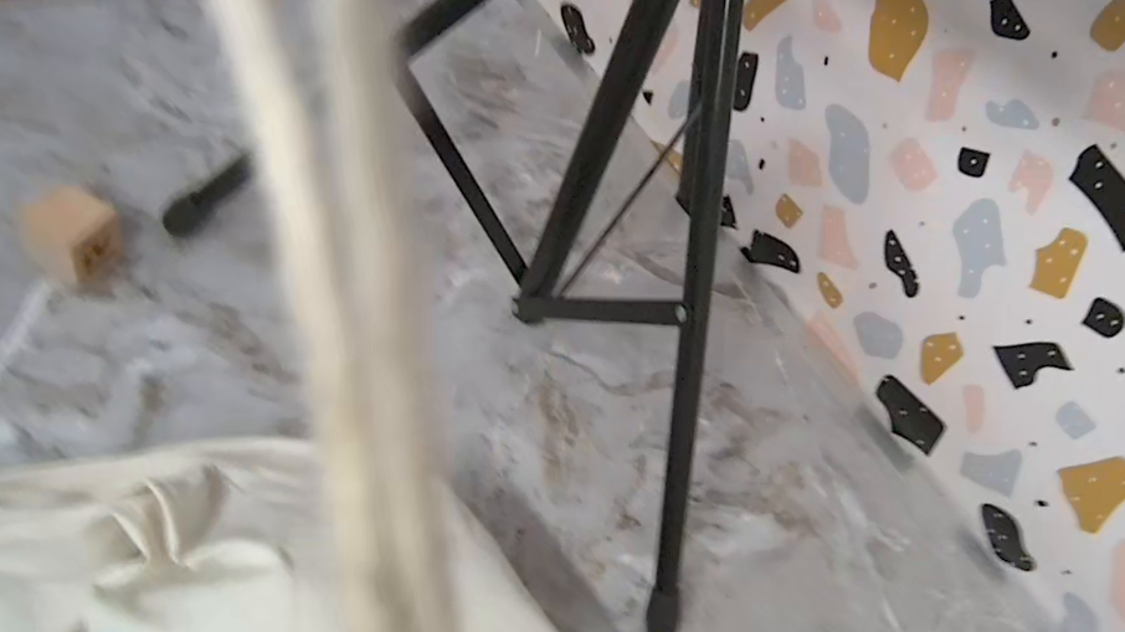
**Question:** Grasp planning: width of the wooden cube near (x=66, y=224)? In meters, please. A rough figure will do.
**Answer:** 0.04 meters

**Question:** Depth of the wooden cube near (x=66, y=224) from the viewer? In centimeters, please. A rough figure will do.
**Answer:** 39 centimeters

